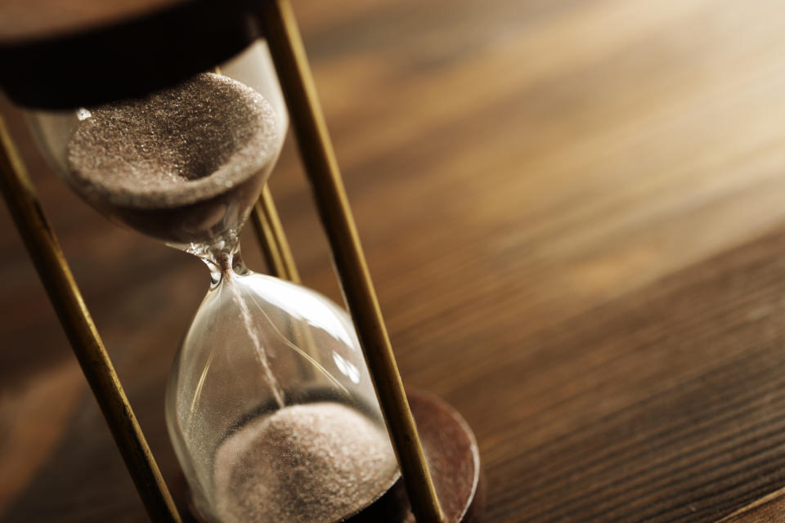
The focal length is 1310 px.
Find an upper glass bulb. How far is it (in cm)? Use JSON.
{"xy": [176, 151], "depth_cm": 27.8}
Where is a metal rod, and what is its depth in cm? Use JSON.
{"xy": [273, 239], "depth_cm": 34.3}
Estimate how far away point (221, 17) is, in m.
0.237
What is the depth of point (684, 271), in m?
0.396
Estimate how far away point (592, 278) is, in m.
0.404
